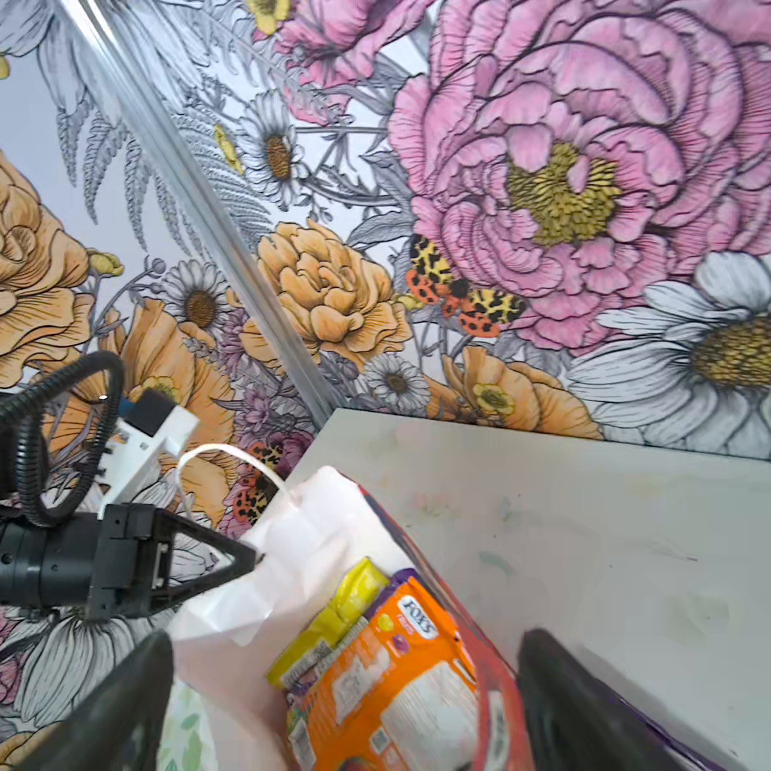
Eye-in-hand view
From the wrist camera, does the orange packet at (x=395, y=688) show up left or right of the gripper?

Right!

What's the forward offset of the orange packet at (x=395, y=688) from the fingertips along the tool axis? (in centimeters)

I'd say 12.8 cm.

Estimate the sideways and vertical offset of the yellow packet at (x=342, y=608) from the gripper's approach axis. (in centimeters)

The gripper should go 0.1 cm to the right and 23.6 cm down.

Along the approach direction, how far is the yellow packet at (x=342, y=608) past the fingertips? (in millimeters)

About 210 mm.

